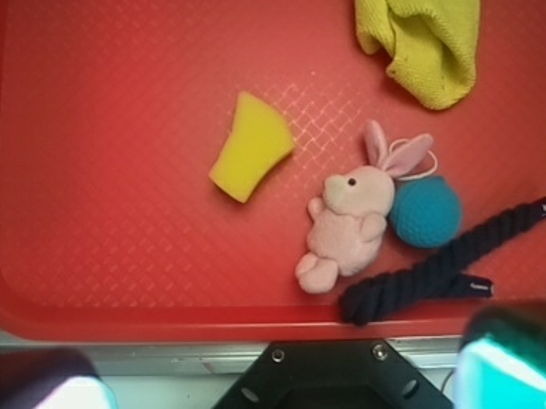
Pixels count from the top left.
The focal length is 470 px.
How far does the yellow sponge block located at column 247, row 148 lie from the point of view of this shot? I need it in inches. 11.2 in
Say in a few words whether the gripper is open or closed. Open
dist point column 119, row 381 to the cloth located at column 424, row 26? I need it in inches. 11.4 in
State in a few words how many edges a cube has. Twelve edges
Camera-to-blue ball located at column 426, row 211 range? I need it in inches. 10.5 in
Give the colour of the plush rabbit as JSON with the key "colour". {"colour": "pink"}
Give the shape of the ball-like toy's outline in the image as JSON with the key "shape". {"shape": "round"}
